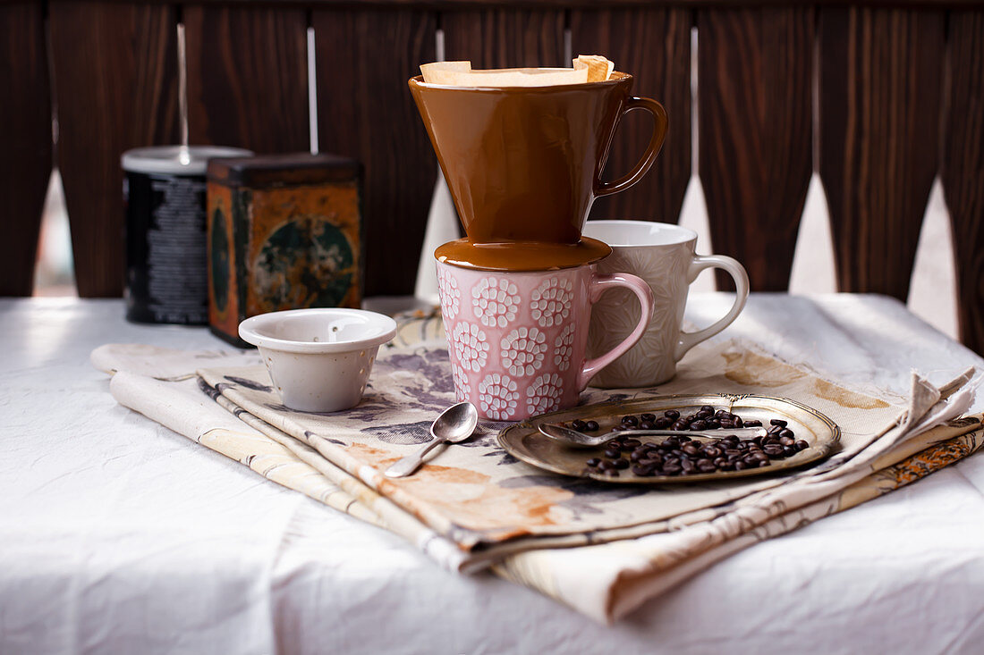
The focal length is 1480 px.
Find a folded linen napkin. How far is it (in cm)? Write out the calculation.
Position in the image: (521, 494)
Edges: (114, 390), (975, 446)
Size in the image = sqrt((975 - 114)**2 + (446 - 390)**2) = 863 px
Physical size ~ 39.3 cm
Distance = focal length * physical size / size in the image = 1480 * 39.3 / 863 = 67.4 cm
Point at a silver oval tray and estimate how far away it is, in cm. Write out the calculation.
Position in the image: (613, 414)
Edges: (501, 443), (835, 426)
Size in the image = sqrt((835 - 501)**2 + (443 - 426)**2) = 334 px
Physical size ~ 16.4 cm
Distance = focal length * physical size / size in the image = 1480 * 16.4 / 334 = 72.7 cm
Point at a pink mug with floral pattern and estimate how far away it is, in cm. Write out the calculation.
Position in the image: (528, 334)
Edges: (449, 352), (651, 309)
Size in the image = sqrt((651 - 449)**2 + (352 - 309)**2) = 207 px
Physical size ~ 10.6 cm
Distance = focal length * physical size / size in the image = 1480 * 10.6 / 207 = 75.8 cm
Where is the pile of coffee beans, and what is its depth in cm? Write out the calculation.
Position in the image: (691, 449)
Edges: (572, 427), (806, 442)
Size in the image = sqrt((806 - 572)**2 + (442 - 427)**2) = 234 px
Physical size ~ 10.9 cm
Distance = focal length * physical size / size in the image = 1480 * 10.9 / 234 = 68.9 cm
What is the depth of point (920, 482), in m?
0.69
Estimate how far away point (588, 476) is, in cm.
66.7
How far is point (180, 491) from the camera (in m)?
0.69
